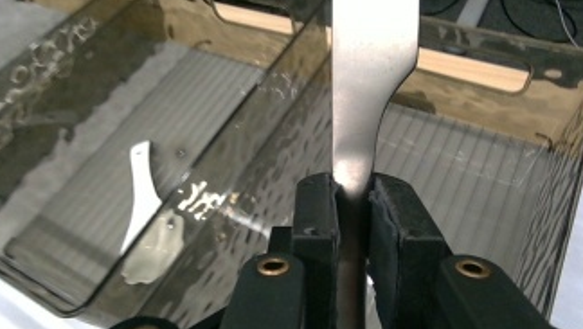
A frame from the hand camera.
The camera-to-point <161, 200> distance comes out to 298 millimeters.
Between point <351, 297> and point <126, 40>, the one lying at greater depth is point <126, 40>.
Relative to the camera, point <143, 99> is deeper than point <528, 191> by 111 millimeters.
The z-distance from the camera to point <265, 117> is 264 millimeters.
